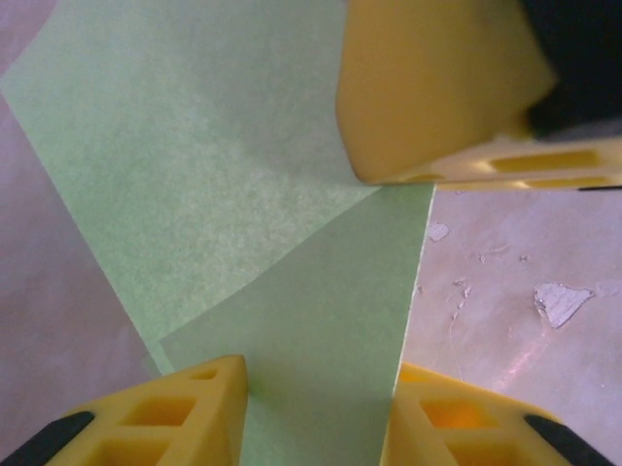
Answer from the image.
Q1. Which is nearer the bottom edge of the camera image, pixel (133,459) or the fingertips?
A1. pixel (133,459)

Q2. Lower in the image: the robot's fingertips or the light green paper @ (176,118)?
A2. the robot's fingertips

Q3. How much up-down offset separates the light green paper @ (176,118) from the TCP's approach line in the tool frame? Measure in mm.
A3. up by 53

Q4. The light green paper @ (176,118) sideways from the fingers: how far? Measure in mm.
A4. left by 41

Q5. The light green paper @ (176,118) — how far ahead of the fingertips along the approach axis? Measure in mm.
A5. 54

